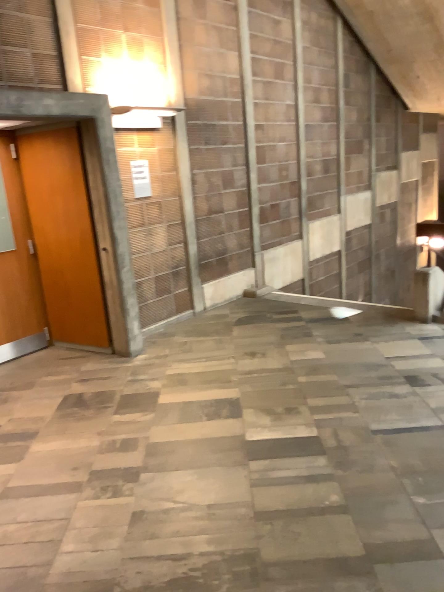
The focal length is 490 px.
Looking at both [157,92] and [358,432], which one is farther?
[157,92]

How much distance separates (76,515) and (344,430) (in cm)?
159

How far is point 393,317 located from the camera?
4887 millimetres

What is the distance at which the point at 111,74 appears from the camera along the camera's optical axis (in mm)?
4430

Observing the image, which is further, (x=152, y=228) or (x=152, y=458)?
(x=152, y=228)

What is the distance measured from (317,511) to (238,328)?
2.67m

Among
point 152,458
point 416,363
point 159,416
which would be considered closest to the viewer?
point 152,458

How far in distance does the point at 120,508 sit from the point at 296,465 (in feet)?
3.12

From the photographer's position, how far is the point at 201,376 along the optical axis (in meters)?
3.88

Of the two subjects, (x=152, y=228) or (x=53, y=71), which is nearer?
(x=53, y=71)

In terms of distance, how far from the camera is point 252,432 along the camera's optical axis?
119 inches

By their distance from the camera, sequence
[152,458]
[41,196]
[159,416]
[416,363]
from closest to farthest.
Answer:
[152,458] < [159,416] < [416,363] < [41,196]

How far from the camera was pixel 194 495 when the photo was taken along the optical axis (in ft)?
8.17

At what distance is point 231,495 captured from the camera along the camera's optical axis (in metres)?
2.47

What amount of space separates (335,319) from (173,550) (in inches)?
127

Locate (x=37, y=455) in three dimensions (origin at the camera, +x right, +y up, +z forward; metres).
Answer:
(-1.12, -1.01, 2.97)

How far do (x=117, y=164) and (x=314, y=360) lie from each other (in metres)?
2.55

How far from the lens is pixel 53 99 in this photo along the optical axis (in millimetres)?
3703

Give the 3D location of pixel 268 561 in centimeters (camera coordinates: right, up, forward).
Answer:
(20, -114, 205)

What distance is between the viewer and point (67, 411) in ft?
11.5

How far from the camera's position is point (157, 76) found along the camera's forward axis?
15.8 ft

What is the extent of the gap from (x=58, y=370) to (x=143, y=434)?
4.97 feet

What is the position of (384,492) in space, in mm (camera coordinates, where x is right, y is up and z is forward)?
(796, -993, 2385)
